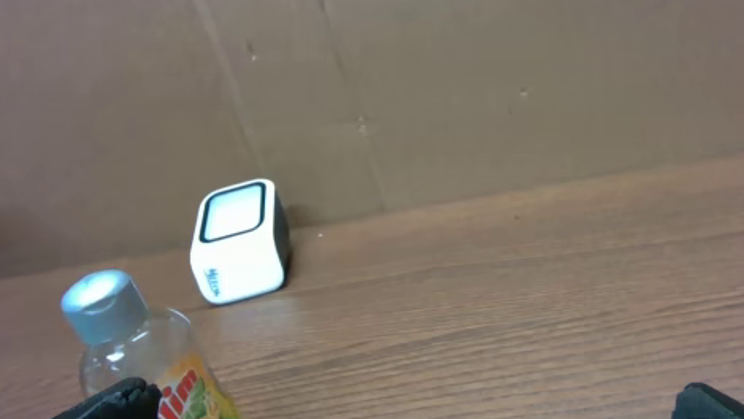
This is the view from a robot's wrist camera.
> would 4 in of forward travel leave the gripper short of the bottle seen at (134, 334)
yes
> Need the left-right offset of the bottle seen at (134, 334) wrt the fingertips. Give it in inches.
5.8 in to the left
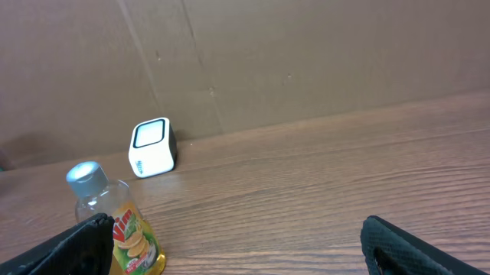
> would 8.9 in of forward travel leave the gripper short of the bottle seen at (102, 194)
no
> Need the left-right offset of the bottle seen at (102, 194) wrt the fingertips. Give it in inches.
5.7 in to the left
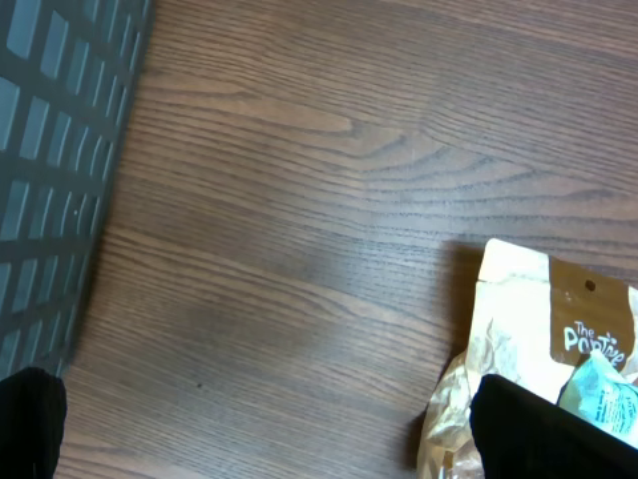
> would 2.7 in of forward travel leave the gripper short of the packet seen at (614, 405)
yes
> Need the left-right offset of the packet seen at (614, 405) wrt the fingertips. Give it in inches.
7.7 in to the right
